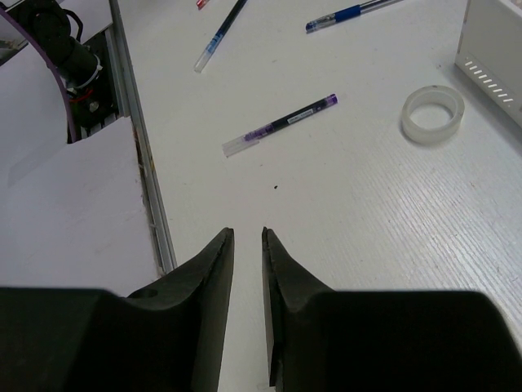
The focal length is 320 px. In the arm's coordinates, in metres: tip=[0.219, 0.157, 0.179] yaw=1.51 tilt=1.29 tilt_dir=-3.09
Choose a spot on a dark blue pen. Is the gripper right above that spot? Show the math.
Dark blue pen: at (329, 22)
Spot straight below the gripper: (321, 283)
Error right in the picture ≈ 0.032 m
Error up in the picture ≈ 0.308 m
Picture right, in the arm's axes = (cos(yaw), sin(yaw)) = (cos(1.51), sin(1.51)) = (0.061, 0.998)
Picture up, in the arm's axes = (-sin(yaw), cos(yaw)) = (-0.998, 0.061)
Move = error right × picture right + error up × picture up = 0.032 × (0.061, 0.998) + 0.308 × (-0.998, 0.061) = (-0.305, 0.051) m
New position = tip + move = (0.219, 0.157) + (-0.305, 0.051) = (-0.086, 0.208) m
Distance to move = √((-0.305)² + 0.051²) = 0.309 m
Lined up (within 0.02 m)? 0.309 ≥ 0.02, so no
